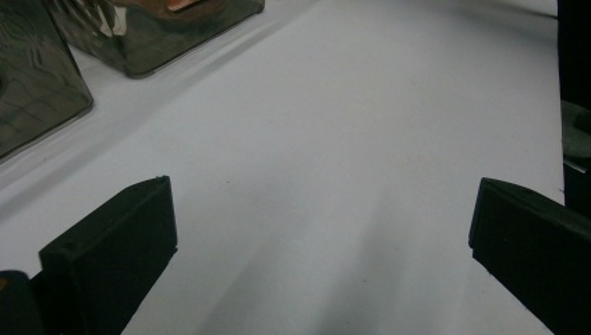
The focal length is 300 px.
point (282, 205) depth (m) ... 0.152
estimated 3D distance, point (282, 205) to point (141, 140) (m) ... 0.088
lens-to-point (29, 39) distance (m) ... 0.137
point (141, 140) depth estimate (m) ... 0.168
